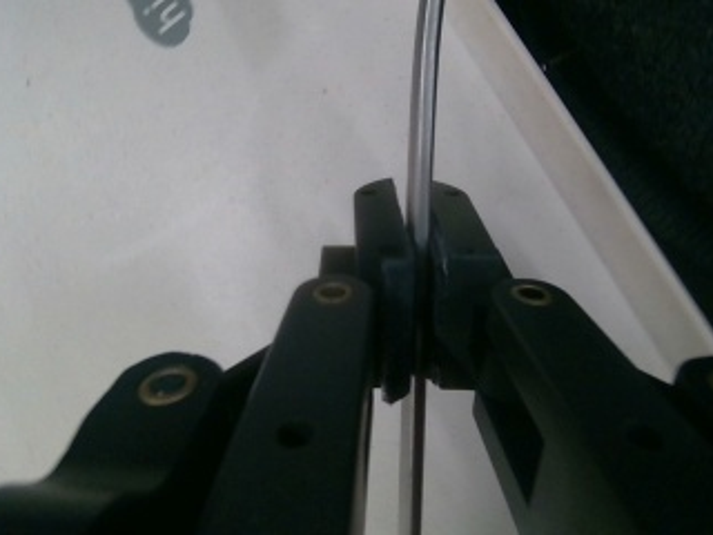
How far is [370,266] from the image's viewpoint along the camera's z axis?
0.289 ft

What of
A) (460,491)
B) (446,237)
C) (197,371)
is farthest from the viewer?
(460,491)

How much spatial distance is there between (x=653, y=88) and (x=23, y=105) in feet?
0.652

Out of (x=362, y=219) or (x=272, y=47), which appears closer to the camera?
(x=362, y=219)

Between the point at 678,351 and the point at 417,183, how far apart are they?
3.56 inches

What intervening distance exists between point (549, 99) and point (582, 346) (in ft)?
0.294

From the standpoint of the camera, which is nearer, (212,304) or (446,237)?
(446,237)

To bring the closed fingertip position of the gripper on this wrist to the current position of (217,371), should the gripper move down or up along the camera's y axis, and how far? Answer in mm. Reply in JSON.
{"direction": "down", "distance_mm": 19}

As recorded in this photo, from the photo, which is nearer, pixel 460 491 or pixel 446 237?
pixel 446 237

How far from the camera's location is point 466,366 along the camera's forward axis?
89 millimetres

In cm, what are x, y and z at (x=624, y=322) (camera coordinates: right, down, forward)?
(7.5, 1.5, 13.3)

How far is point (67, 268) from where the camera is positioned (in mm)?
152

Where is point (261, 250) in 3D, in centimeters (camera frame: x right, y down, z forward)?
(-2.8, -0.5, 14.6)

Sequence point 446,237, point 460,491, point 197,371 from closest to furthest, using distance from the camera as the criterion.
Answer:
point 197,371, point 446,237, point 460,491

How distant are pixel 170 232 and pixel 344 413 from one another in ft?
0.367

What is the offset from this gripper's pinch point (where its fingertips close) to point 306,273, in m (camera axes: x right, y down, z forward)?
(-0.023, 0.006, 0.037)

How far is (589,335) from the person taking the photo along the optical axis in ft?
0.227

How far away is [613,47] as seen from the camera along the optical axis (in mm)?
143

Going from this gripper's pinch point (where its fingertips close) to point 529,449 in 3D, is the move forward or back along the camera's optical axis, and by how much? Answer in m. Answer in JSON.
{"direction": "back", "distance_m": 0.035}

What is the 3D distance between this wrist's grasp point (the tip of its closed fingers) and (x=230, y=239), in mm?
61

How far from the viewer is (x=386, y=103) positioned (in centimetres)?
14.6

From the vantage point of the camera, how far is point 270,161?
14.8 centimetres

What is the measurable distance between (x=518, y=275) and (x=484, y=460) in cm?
5.3

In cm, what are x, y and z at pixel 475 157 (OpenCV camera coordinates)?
(3.5, -3.3, 14.1)

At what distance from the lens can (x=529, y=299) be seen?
0.264 feet

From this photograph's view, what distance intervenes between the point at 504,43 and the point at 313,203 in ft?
0.236

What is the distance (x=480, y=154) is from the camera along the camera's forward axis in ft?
0.464
